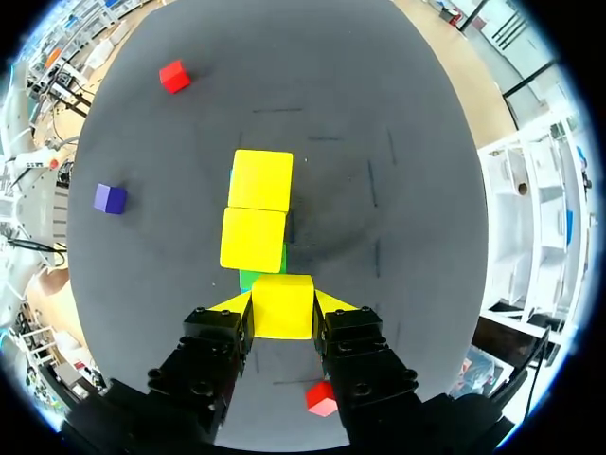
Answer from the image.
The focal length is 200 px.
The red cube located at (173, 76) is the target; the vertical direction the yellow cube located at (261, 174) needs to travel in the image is up.
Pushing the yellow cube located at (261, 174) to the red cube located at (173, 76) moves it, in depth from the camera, farther
